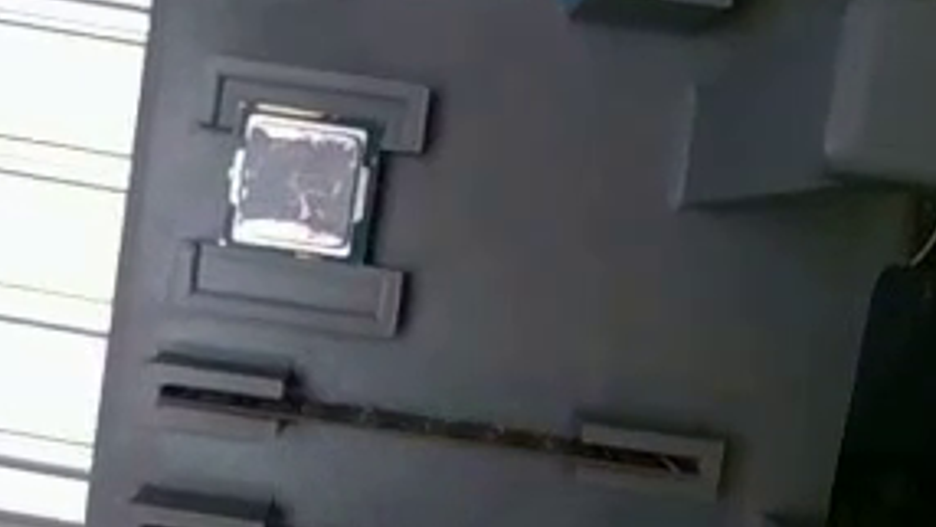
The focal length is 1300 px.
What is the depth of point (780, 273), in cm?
33.6
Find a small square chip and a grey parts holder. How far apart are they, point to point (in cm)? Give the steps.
Small square chip: at (299, 168), depth ≈ 32.5 cm
Grey parts holder: at (548, 407), depth ≈ 34.0 cm
Offset in the image plane ≈ 8.9 cm
Depth offset = 34.0 − 32.5 = 1.5 cm
Straight-line distance = √(offset in the image plane² + depth offset²) = √(8.9² + 1.5²) = 9.0 cm
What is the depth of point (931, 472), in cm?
27.9
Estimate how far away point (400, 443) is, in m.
0.341
